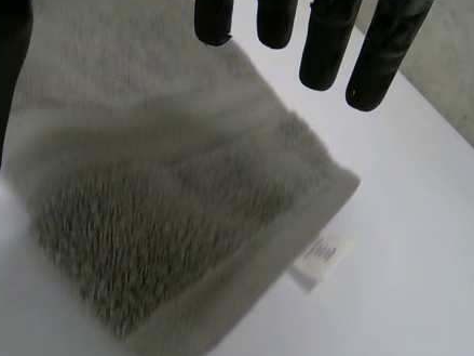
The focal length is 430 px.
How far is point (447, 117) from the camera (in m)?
0.551
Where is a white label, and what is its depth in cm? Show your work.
Pixel: (329, 249)
Edge pixels: (310, 246), (332, 269)
Apparent size = sqrt((332 - 310)^2 + (269 - 246)^2) = 32 px
Actual size: about 1.8 cm
Depth = focal length * actual size / apparent size = 430 * 1.8 / 32 = 24.2 cm
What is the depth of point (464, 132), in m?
0.547
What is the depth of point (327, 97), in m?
0.381
